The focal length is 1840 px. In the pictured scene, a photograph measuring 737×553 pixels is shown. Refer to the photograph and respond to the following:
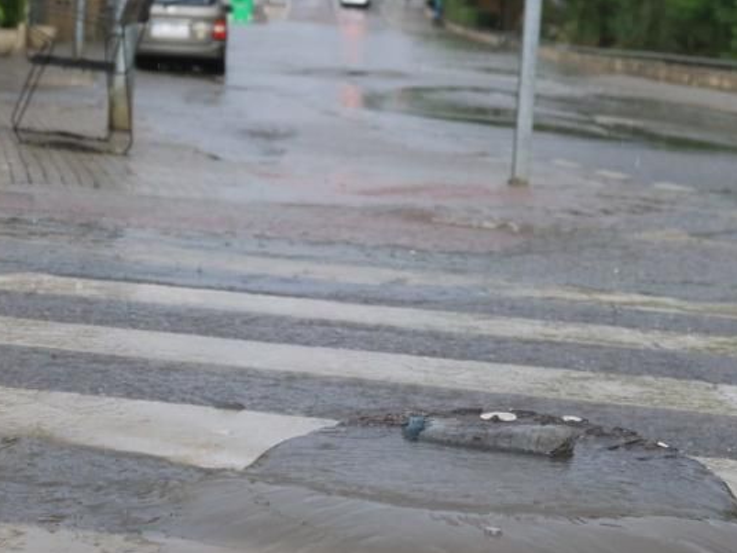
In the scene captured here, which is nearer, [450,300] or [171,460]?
[171,460]

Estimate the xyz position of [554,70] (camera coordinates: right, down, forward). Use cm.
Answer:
(535, -590, 5280)

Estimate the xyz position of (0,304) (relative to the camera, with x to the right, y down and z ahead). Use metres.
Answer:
(-1.49, 0.12, 7.53)

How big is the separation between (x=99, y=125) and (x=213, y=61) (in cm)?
1296

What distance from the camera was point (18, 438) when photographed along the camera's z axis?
530 cm

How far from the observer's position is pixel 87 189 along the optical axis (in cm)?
1228

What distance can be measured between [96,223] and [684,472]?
6.00 m

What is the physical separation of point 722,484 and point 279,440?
130 centimetres

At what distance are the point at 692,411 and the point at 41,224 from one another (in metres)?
5.03

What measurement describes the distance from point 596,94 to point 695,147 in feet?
52.7

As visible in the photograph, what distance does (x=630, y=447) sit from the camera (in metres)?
5.47

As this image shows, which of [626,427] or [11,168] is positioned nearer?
[626,427]

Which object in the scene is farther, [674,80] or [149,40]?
[674,80]

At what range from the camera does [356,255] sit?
1019 cm

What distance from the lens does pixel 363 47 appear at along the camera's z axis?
54.3 m

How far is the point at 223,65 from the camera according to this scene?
30.6 metres

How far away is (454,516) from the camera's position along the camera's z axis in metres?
4.62

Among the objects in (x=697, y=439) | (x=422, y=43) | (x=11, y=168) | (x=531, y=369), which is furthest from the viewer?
(x=422, y=43)

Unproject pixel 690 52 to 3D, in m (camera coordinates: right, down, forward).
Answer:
(10.17, -7.05, 57.87)

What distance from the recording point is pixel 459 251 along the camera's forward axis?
10707 millimetres

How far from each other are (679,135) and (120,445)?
21.3 m

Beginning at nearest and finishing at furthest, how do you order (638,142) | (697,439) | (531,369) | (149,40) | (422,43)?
1. (697,439)
2. (531,369)
3. (638,142)
4. (149,40)
5. (422,43)

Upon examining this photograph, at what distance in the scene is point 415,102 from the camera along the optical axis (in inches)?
1127
